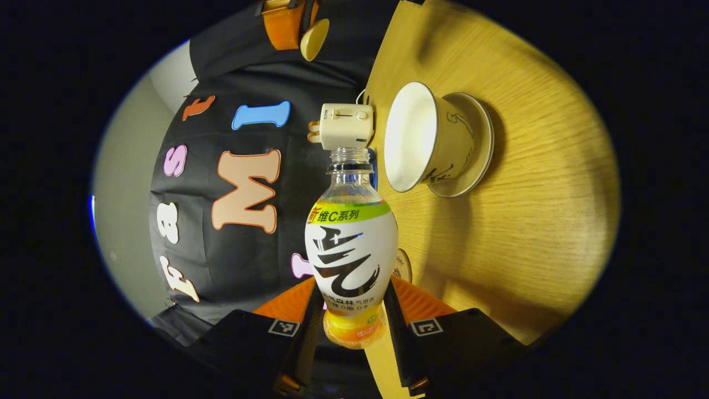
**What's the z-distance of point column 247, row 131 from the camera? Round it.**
about 64cm

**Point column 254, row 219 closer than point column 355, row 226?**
no

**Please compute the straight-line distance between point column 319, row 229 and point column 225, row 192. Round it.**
about 75cm

